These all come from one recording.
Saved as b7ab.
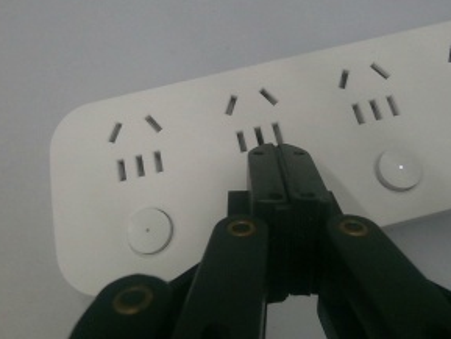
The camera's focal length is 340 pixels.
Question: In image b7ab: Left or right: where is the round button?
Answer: Right.

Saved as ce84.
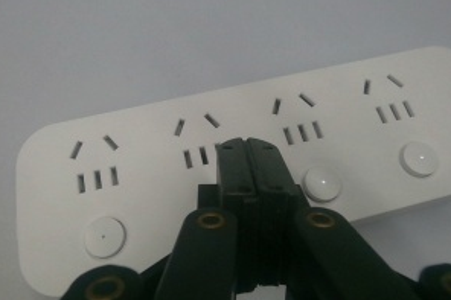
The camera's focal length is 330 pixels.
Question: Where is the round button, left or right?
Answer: Left.

